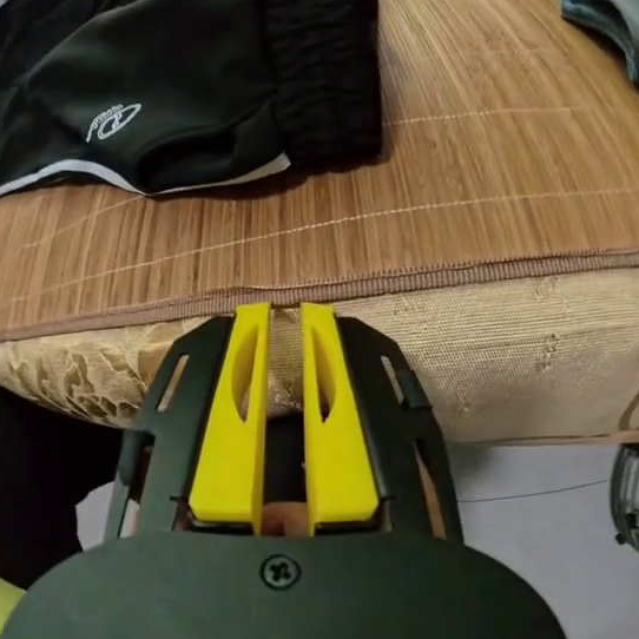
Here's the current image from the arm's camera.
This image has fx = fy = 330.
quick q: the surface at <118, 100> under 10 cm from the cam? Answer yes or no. no
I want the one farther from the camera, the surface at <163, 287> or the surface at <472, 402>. surface at <163, 287>
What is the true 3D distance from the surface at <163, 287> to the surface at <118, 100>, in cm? 18.4
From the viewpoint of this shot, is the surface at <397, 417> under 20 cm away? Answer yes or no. yes
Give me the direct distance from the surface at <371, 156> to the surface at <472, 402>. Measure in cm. 13.5
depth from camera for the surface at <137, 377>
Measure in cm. 18.4
